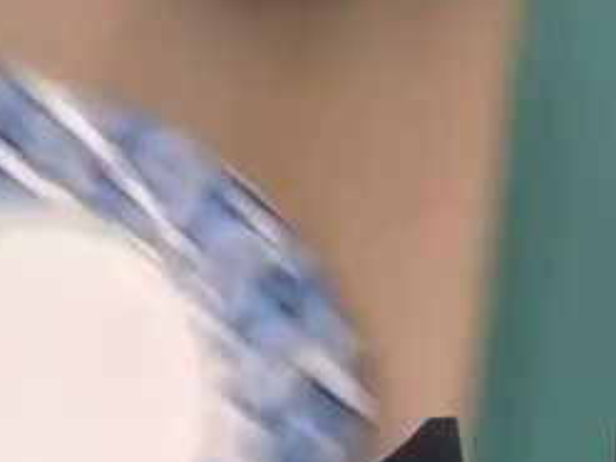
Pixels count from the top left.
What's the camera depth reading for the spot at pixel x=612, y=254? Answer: 15.4 in.
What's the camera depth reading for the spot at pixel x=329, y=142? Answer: 10.9 in.
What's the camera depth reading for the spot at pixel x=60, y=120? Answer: 9.9 in.
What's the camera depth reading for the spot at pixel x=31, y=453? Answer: 9.0 in.
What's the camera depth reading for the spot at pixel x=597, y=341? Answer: 14.9 in.
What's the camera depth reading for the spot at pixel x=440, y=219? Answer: 10.2 in.
